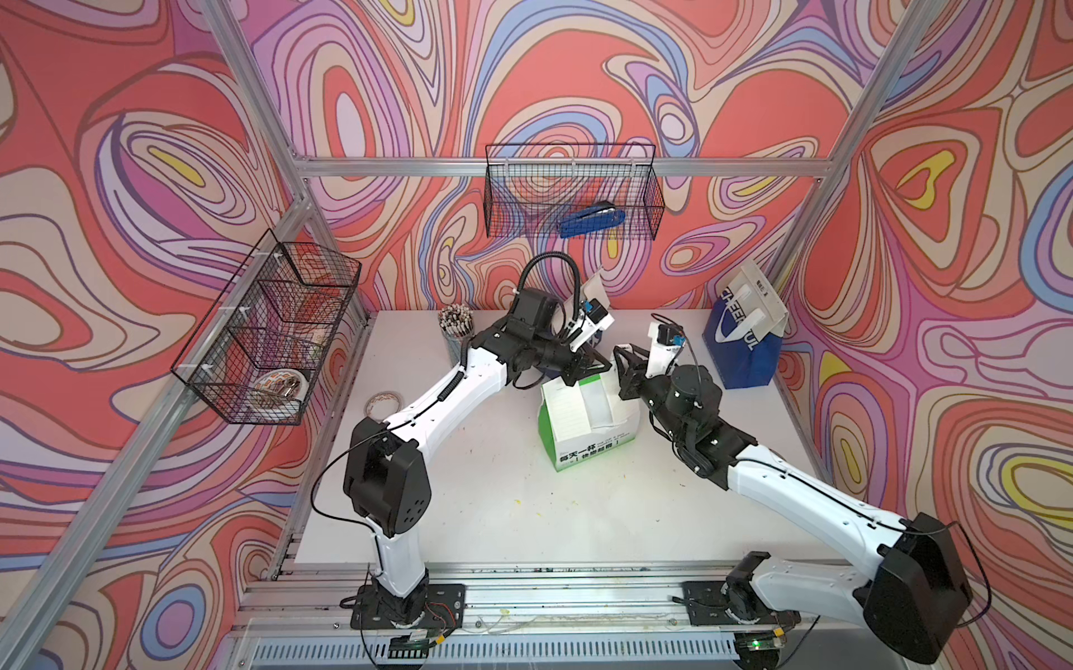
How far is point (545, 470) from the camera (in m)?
0.927
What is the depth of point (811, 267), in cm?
102.6
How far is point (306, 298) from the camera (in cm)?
99.2
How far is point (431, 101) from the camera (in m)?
0.831
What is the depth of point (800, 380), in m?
1.053
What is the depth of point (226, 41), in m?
0.713
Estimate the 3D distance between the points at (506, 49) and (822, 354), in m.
0.949
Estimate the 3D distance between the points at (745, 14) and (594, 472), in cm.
92.3
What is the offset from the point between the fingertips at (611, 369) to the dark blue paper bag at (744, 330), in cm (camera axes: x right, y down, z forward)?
33.6, -8.3, 17.7
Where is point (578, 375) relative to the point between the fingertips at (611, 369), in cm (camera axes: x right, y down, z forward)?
-6.5, 0.8, -3.8
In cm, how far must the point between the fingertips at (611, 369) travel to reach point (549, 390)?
12.3
